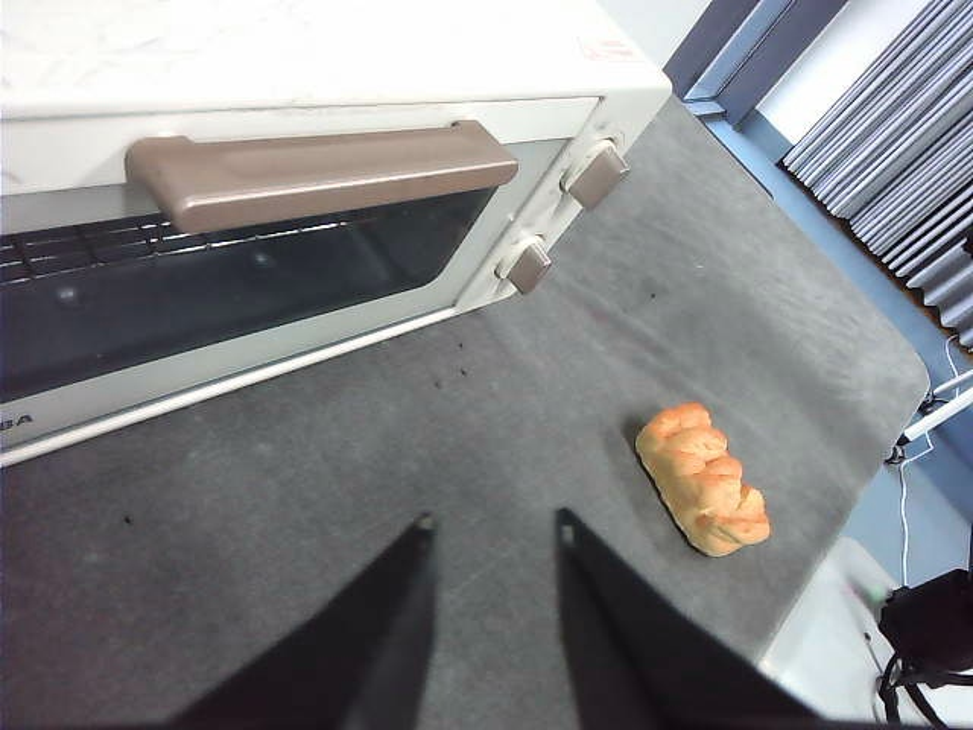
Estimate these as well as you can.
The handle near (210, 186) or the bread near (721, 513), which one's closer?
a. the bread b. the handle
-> b.
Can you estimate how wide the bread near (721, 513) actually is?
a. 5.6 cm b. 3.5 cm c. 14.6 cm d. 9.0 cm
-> a.
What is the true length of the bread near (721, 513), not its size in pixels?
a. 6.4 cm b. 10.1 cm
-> b.
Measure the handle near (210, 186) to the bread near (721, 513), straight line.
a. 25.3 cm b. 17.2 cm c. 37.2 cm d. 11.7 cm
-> c.
